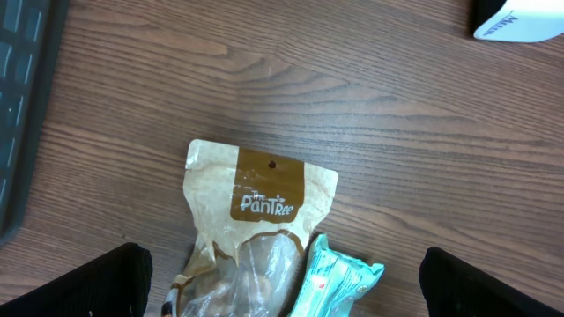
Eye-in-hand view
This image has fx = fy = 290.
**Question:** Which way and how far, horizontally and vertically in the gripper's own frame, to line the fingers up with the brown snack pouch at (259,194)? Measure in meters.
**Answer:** Aligning the claw with the brown snack pouch at (259,194) in gripper coordinates takes 0.020 meters to the left and 0.067 meters down.

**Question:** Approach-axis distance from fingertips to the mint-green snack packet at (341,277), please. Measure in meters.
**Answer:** I'd say 0.126 meters.

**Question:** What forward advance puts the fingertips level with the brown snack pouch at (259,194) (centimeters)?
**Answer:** Estimated 14.4 centimeters.

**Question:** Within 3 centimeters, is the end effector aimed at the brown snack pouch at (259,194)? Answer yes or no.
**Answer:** No

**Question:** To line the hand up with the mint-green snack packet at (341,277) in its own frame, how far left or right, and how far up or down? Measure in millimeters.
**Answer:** To center the mint-green snack packet at (341,277) on the tool axis, the gripper moves 57 millimeters to the right and 151 millimeters down.

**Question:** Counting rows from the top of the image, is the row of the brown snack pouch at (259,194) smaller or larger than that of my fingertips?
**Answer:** The row number is smaller for the brown snack pouch at (259,194).

